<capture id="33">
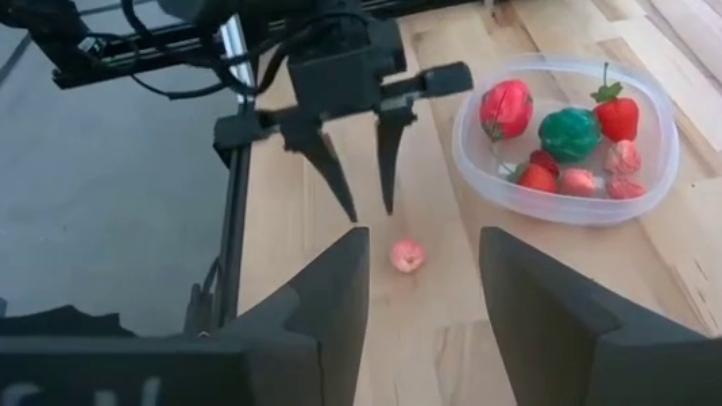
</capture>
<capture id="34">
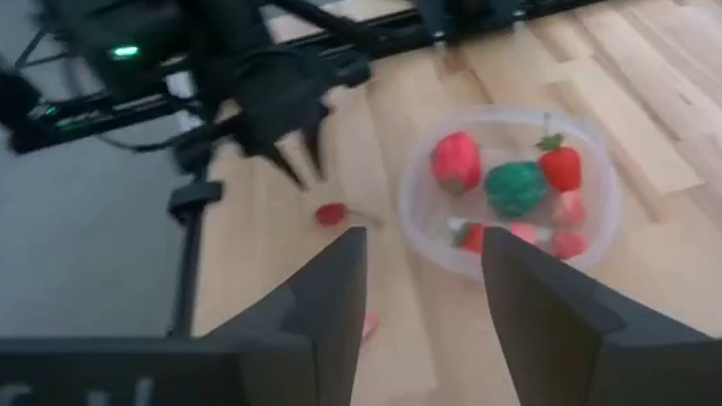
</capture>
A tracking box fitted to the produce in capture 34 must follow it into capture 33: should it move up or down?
Up

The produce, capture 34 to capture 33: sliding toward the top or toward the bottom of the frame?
Toward the top

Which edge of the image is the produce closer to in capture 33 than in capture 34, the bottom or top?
Top

